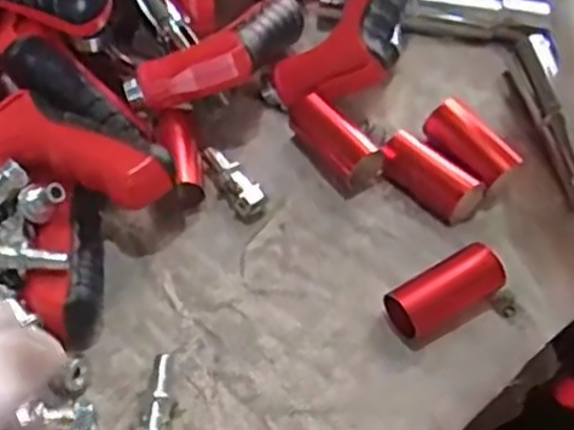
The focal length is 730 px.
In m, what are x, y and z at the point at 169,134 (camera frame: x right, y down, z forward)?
(-0.076, -0.051, 0.465)

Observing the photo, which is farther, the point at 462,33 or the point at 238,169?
the point at 462,33

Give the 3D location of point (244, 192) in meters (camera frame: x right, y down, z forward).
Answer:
(-0.027, -0.013, 0.448)

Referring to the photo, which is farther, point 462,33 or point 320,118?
point 462,33

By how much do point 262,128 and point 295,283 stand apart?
0.12 meters

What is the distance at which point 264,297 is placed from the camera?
1.393ft

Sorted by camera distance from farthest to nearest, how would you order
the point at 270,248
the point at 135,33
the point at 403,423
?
the point at 135,33 → the point at 270,248 → the point at 403,423

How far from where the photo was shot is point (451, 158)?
47.3 centimetres

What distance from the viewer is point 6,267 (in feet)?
1.26

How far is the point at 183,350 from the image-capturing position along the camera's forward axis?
1.323 feet

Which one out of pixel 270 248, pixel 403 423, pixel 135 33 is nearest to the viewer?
pixel 403 423

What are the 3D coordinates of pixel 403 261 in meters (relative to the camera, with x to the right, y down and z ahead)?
(0.067, 0.028, 0.441)

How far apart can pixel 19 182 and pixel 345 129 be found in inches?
7.82

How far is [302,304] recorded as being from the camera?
0.42m

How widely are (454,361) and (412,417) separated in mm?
42

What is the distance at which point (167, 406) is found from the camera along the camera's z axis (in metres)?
0.38

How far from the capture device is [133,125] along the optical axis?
0.46m

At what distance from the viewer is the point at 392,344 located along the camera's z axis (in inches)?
16.33

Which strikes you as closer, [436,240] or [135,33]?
[436,240]

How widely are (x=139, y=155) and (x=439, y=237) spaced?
18.4 centimetres

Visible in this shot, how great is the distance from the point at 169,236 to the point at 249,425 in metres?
0.13

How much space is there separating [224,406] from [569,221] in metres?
0.24

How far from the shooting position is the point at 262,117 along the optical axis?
503mm
